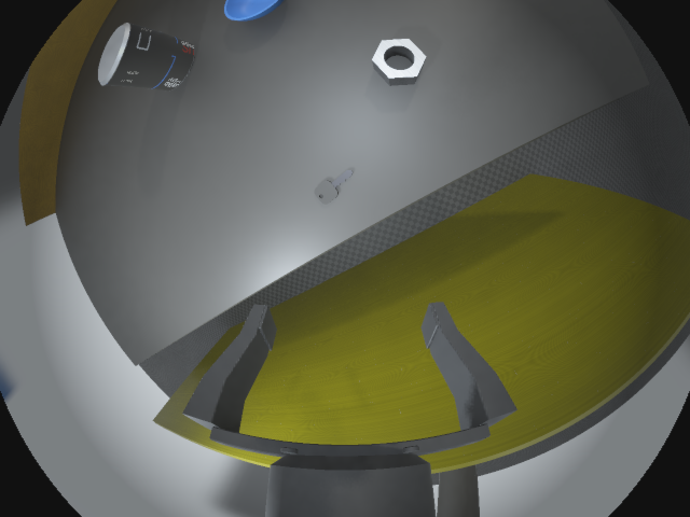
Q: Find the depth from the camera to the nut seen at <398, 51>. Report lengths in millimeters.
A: Depth: 134 millimeters.
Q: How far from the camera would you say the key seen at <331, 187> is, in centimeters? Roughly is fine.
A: It's 20 centimeters away.
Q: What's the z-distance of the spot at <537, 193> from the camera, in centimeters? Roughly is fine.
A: Roughly 49 centimeters from the viewpoint.
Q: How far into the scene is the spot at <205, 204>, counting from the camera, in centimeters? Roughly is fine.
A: 24 centimeters, roughly.
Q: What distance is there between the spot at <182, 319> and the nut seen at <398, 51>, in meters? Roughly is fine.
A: About 0.50 meters apart.
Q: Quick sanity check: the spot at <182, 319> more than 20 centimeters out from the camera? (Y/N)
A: Y
